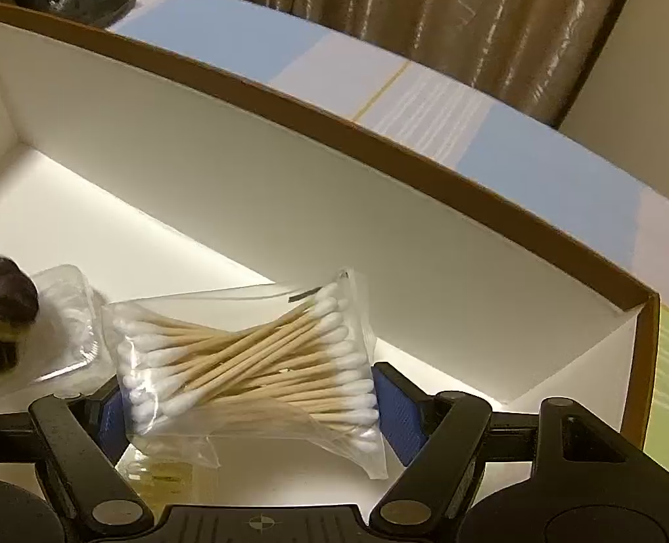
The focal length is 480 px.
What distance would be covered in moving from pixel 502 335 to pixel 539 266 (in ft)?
0.145

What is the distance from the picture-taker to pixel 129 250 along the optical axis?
0.245 meters

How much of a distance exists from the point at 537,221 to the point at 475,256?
0.027 m

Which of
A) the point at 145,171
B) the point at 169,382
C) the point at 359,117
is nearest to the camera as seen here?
the point at 169,382

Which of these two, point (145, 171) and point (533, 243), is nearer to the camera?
point (533, 243)

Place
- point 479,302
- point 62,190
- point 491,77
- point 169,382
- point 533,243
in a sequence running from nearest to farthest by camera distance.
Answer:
point 169,382, point 533,243, point 479,302, point 62,190, point 491,77

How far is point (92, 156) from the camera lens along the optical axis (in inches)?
9.27

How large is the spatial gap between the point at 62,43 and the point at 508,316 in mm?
218

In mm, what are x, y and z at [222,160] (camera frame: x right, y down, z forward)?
(-44, -44, 189)

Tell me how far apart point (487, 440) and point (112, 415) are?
8.2cm

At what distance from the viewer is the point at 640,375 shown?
12.8cm

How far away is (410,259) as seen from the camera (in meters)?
0.182

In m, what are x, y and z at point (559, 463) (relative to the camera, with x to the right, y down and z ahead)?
(0.037, 0.030, 0.069)

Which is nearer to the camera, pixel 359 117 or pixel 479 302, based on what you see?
pixel 479 302

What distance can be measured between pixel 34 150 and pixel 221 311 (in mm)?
229

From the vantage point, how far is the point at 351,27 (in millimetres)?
1298

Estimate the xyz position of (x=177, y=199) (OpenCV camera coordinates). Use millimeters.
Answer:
(-75, -35, 227)

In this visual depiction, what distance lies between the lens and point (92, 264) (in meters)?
0.237

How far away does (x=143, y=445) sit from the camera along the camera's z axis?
0.364 ft

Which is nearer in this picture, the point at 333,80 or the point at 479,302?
the point at 479,302

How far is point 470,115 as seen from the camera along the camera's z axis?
1.154ft

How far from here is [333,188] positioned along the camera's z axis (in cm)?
17.3

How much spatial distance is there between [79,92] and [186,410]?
168 millimetres
